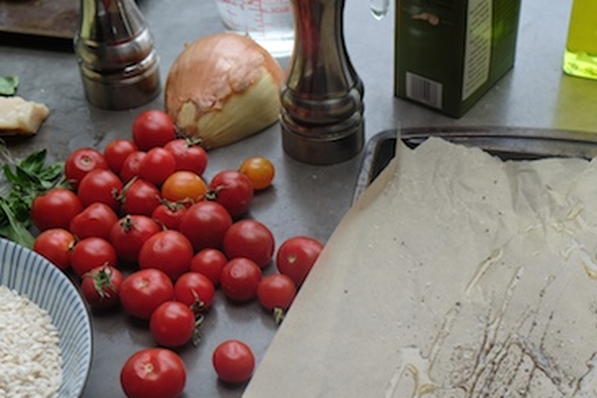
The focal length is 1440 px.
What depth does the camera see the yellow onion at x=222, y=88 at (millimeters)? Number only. 1103
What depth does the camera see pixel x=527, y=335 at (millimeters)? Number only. 955
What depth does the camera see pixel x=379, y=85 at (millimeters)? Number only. 1186
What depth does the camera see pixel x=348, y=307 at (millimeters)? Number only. 948
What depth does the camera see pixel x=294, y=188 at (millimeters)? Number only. 1087
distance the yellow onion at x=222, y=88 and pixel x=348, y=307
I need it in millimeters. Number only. 247
